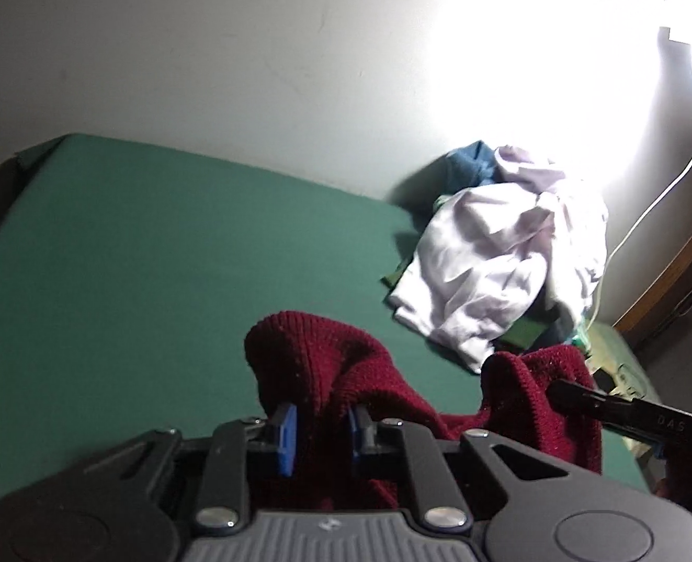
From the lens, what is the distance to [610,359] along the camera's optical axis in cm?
98.6

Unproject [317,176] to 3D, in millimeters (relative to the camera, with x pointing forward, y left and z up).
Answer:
(577, 42, 157)

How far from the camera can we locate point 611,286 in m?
1.089

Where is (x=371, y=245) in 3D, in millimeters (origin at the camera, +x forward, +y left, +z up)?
(503, -33, 46)

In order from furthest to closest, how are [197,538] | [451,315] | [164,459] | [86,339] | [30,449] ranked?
[451,315] > [86,339] > [30,449] > [164,459] > [197,538]

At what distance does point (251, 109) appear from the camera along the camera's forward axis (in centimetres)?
47.5

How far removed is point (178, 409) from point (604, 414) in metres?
0.286

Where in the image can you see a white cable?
[661, 196]

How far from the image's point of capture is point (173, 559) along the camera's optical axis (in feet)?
0.144

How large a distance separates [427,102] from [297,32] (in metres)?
0.220

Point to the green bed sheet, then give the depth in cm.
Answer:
(112,275), 27.7 cm

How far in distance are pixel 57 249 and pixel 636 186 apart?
1.152 meters

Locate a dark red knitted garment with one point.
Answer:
(321, 359)

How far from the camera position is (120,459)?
7.2 centimetres

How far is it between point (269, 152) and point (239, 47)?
161 mm

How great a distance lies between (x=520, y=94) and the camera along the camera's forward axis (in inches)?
21.93

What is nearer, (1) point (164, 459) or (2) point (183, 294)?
(1) point (164, 459)

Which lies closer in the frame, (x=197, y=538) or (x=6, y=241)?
(x=197, y=538)

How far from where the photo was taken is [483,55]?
0.497 m

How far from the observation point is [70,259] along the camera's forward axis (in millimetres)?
265
